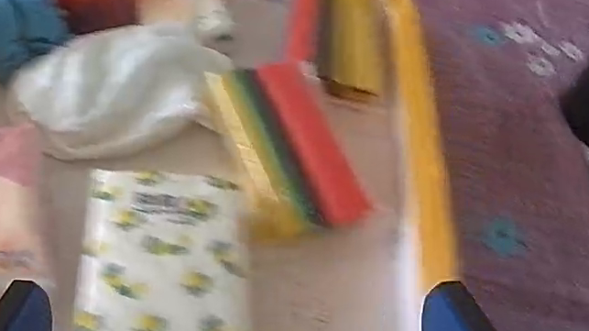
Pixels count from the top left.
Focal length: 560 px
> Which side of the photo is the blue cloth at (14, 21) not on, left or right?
Right
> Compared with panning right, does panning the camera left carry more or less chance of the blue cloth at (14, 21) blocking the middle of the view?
More
